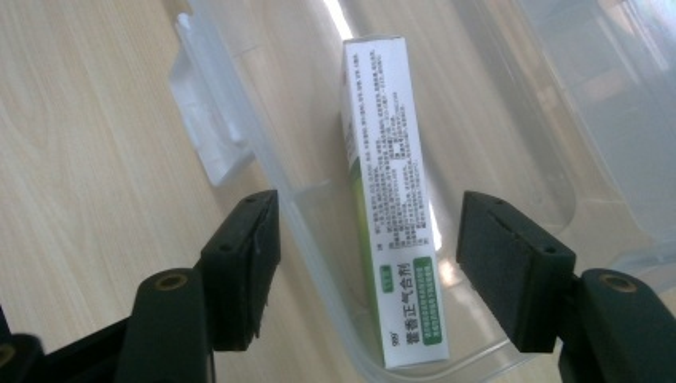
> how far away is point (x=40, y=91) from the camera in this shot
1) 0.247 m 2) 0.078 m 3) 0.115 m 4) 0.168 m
1
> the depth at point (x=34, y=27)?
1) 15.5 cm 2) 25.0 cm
2
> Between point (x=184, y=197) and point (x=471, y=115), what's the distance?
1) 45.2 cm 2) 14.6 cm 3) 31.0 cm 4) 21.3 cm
4
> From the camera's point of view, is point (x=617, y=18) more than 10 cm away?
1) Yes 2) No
1
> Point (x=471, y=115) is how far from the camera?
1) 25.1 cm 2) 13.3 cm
1
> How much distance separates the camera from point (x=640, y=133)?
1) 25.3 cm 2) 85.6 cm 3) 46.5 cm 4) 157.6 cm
1
